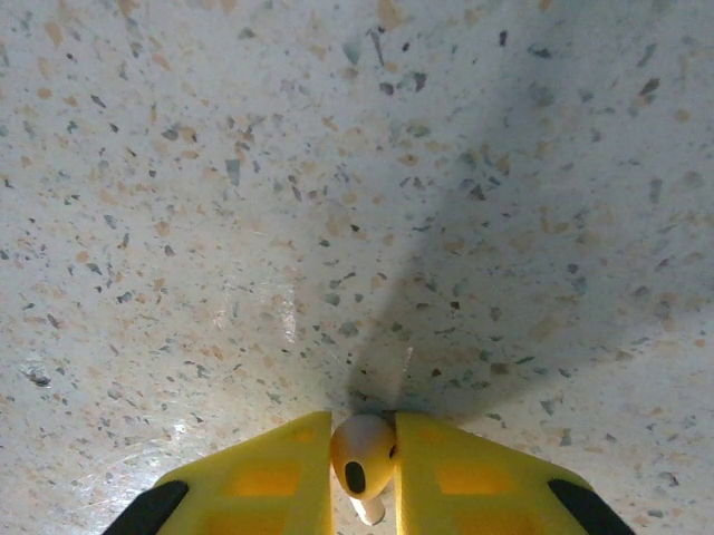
As far as I can tell, point (67, 61) is 7.2 centimeters from the camera.
As for point (457, 129) and point (344, 402), the farther away is point (344, 402).
The estimated depth of point (628, 168) from the camera is 6.3 centimeters.
